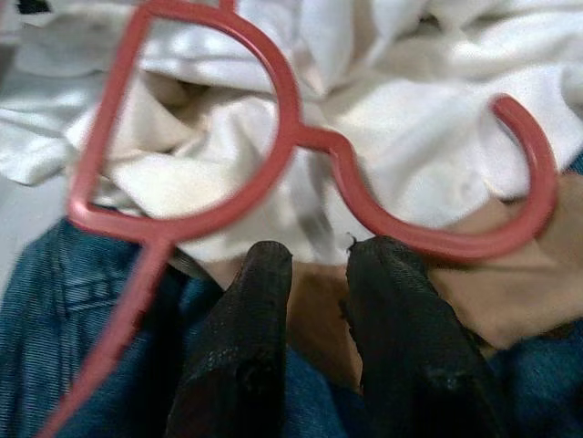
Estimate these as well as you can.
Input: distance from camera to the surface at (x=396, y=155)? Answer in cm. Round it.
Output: 14cm
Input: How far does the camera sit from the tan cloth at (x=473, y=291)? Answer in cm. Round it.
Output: 11cm
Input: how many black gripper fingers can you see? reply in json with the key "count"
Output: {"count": 2}
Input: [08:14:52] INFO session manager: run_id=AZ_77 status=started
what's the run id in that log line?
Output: AZ_77
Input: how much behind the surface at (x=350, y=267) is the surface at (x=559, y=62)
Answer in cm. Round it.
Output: 4cm
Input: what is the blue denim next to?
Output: the blue denim is next to the white and tan fabric.
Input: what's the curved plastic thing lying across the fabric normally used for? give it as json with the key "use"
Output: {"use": "hanging up clothes"}
